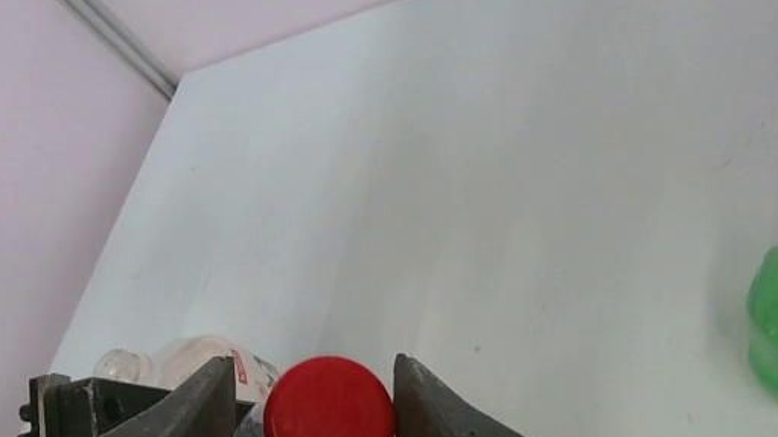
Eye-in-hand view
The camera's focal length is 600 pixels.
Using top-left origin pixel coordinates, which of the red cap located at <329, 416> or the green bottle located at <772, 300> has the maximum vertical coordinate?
the red cap
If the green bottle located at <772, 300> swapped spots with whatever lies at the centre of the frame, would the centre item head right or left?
right
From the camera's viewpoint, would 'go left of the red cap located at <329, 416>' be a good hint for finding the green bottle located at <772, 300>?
no
